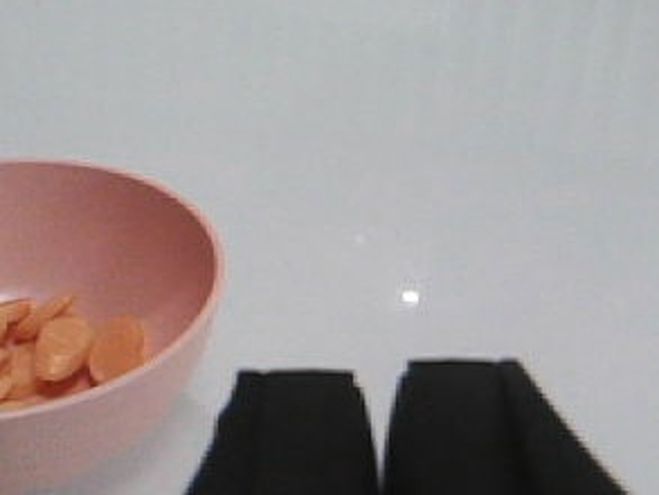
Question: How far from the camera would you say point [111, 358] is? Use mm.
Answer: roughly 373 millimeters

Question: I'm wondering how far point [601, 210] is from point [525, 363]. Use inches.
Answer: roughly 5.0 inches

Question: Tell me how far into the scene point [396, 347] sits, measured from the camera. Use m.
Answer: roughly 0.416 meters

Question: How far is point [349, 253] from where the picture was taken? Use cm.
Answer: roughly 46.5 centimeters

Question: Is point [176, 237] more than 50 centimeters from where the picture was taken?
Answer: no

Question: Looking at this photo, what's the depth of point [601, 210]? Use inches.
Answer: roughly 20.1 inches

